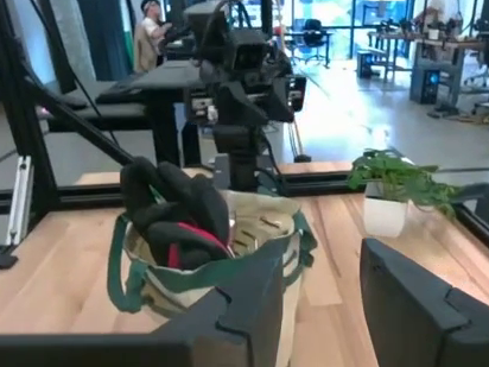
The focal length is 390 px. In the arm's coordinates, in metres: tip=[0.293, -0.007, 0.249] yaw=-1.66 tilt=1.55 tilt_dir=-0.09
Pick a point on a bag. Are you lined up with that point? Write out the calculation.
Bag: pixel (208, 258)
Where the gripper would land if it went straight down: below the picture
Gap right in the picture: about -0.073 m
Gap up in the picture: about 0.168 m
Picture right, in the arm's axes = (cos(yaw), sin(yaw)) = (cos(-1.66), sin(-1.66)) = (-0.089, -0.996)
Picture up, in the arm's axes = (-sin(yaw), cos(yaw)) = (0.996, -0.089)
Move = gap right * picture right + gap up * picture up = -0.073 * (-0.089, -0.996) + 0.168 * (0.996, -0.089) = (0.174, 0.058) m
New position = tip + move = (0.293, -0.007) + (0.174, 0.058) = (0.467, 0.051) m
Length of the move = sqrt(0.174^2 + 0.058^2) = 0.183 m
Lined up (within 0.02 m)? 0.183 >= 0.02, so no
